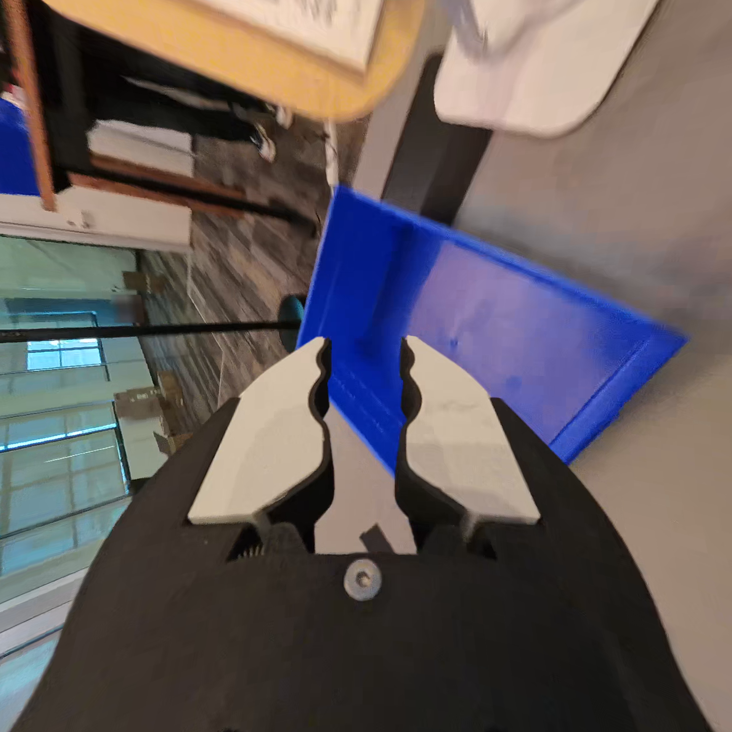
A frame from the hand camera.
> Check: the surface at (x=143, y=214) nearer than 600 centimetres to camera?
yes
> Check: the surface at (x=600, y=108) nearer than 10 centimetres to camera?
no
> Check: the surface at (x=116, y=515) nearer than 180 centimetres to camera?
no
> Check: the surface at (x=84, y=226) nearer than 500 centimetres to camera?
yes
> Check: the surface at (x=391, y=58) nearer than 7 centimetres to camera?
no
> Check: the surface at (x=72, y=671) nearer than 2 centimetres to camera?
no
